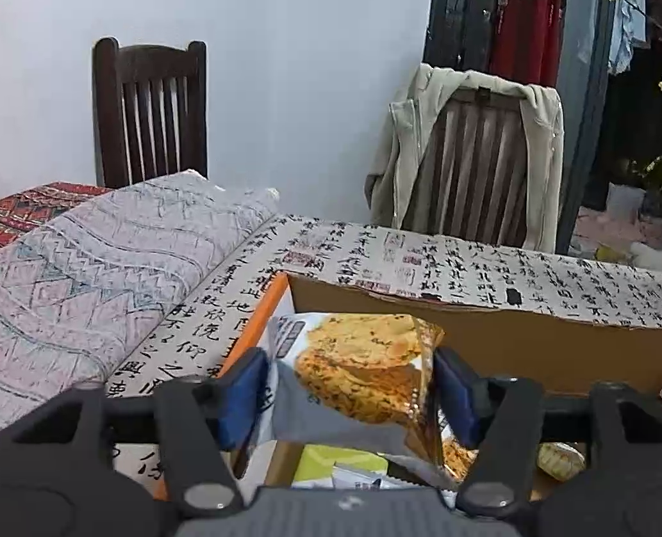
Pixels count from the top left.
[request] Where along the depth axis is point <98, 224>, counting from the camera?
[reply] approx. 0.470 m
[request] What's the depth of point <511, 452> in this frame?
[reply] approx. 0.071 m
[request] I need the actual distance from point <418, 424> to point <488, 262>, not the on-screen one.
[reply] approx. 0.480 m
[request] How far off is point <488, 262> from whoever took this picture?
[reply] approx. 0.568 m
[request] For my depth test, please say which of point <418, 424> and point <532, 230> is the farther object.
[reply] point <532, 230>
